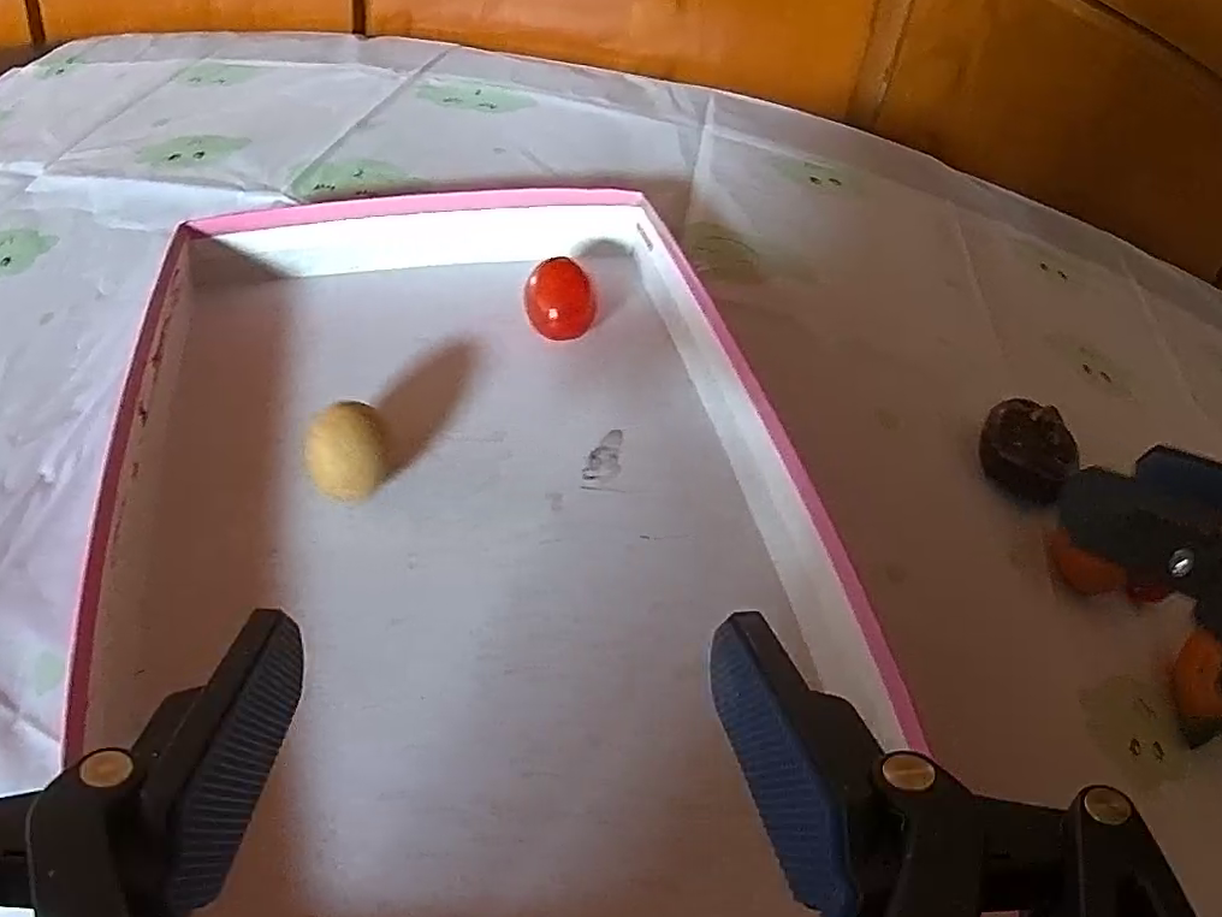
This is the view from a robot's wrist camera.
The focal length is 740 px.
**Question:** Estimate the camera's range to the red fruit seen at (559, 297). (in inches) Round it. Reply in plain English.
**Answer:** The red fruit seen at (559, 297) has a depth from the camera of 10 inches.

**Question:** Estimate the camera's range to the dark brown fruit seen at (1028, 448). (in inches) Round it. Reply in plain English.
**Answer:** The dark brown fruit seen at (1028, 448) has a depth from the camera of 9 inches.

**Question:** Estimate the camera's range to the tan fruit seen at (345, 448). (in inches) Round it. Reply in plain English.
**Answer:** The tan fruit seen at (345, 448) has a depth from the camera of 8 inches.

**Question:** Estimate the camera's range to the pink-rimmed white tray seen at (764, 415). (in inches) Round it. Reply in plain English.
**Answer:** The pink-rimmed white tray seen at (764, 415) has a depth from the camera of 8 inches.

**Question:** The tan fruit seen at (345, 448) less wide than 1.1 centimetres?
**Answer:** no

